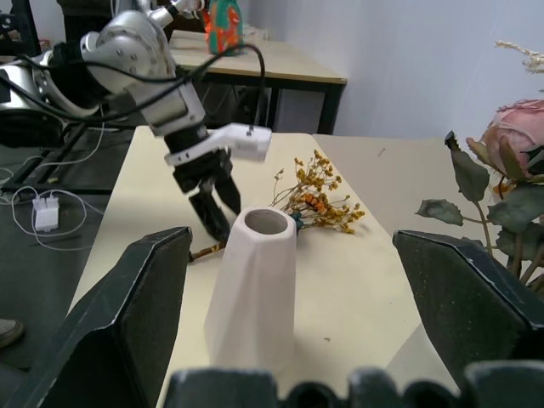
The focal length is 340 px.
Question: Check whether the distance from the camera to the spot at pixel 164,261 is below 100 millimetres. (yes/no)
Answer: Yes

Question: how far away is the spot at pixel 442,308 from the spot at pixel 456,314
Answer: 5 millimetres

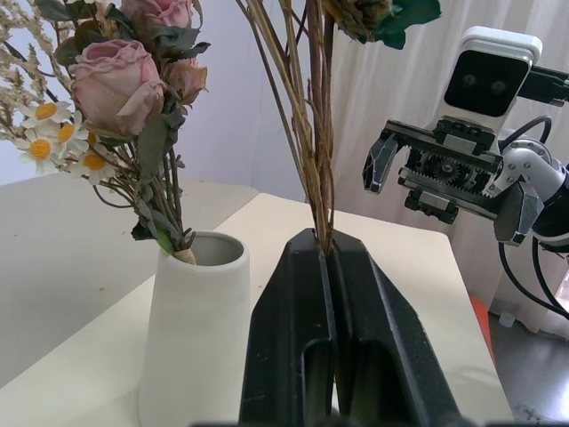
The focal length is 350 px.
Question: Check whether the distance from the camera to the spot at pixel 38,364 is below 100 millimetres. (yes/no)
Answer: No

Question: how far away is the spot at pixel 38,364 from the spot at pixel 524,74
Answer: 423 millimetres

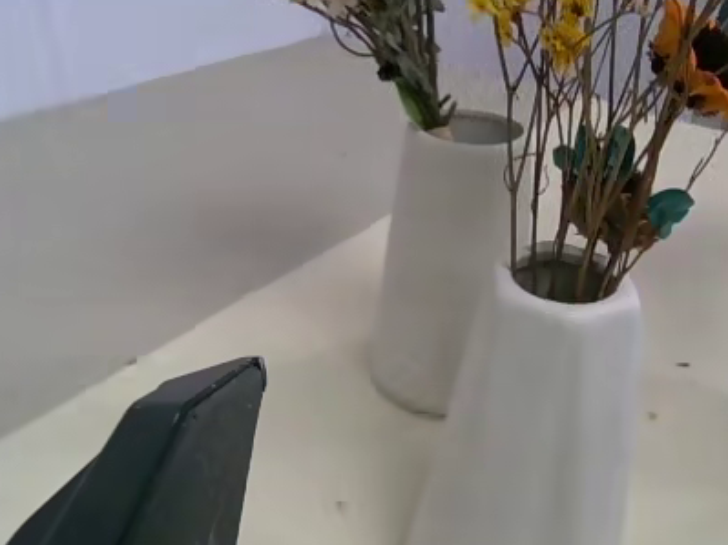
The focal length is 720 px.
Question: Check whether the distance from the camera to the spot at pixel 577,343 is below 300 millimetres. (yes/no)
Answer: Yes

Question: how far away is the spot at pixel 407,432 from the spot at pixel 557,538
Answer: 137 millimetres

